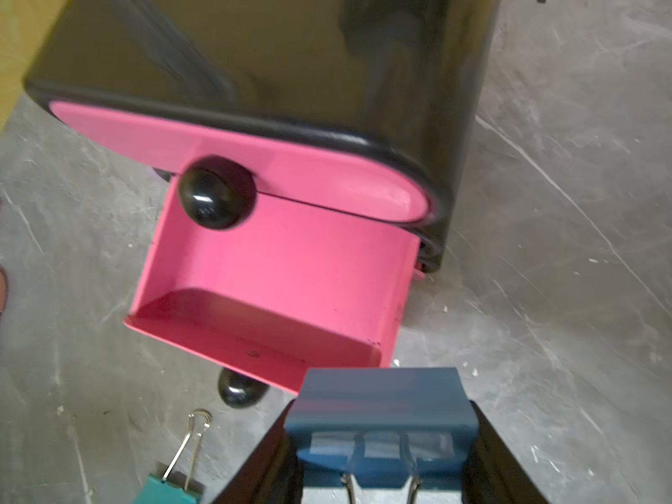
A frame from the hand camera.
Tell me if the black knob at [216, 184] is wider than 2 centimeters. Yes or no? Yes
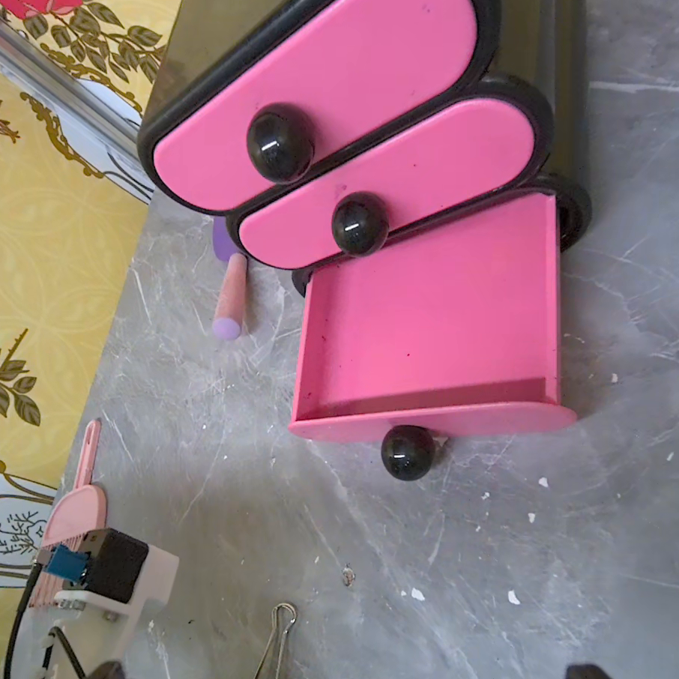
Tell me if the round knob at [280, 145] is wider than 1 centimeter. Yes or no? Yes
